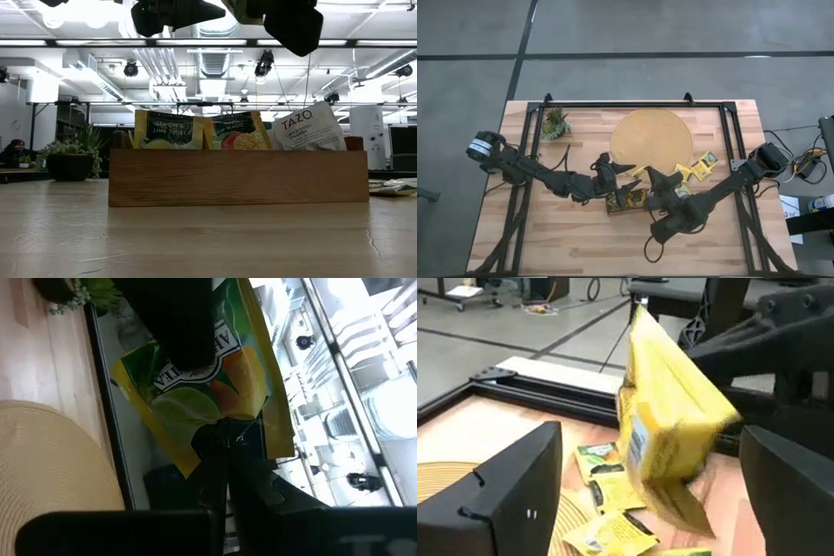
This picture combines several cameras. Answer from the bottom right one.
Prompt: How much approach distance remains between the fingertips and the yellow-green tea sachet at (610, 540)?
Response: 21.3 cm

